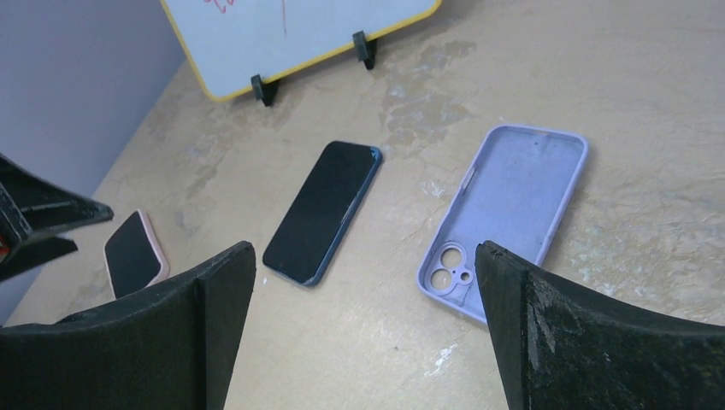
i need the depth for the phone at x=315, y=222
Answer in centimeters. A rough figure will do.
The phone at x=315, y=222 sits about 35cm away.

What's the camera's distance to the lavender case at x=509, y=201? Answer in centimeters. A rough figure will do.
I'd estimate 27cm.

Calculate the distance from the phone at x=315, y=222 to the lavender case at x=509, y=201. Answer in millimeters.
My estimate is 171mm.

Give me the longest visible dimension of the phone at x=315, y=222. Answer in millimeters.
Roughly 143mm.

